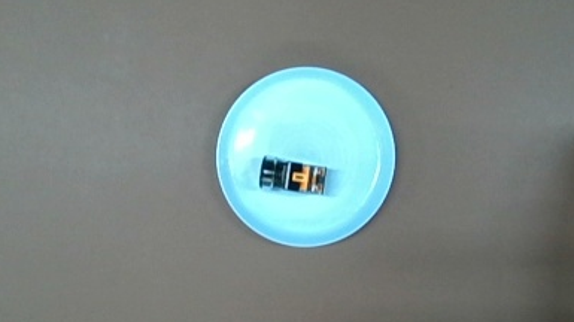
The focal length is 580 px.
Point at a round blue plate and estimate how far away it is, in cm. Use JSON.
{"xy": [312, 103], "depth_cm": 60.9}
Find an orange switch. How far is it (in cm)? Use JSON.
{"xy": [297, 178], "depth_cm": 58.5}
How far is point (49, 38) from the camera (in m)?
0.612
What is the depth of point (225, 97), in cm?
61.4
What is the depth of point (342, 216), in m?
0.617
